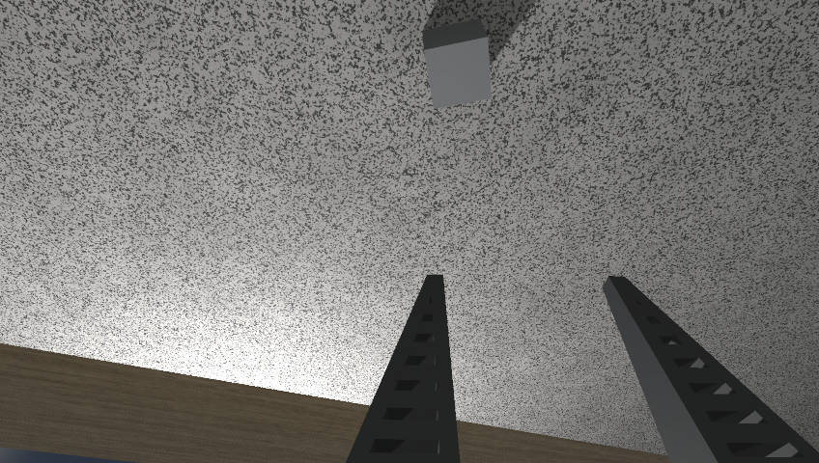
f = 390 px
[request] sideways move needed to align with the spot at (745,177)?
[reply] 0.216 m right
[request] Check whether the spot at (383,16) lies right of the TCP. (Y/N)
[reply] N
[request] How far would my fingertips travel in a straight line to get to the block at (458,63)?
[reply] about 0.142 m
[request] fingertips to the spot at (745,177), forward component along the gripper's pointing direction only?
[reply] about 0.177 m
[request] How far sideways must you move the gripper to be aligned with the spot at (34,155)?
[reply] 0.297 m left
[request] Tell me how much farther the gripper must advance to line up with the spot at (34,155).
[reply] about 0.175 m
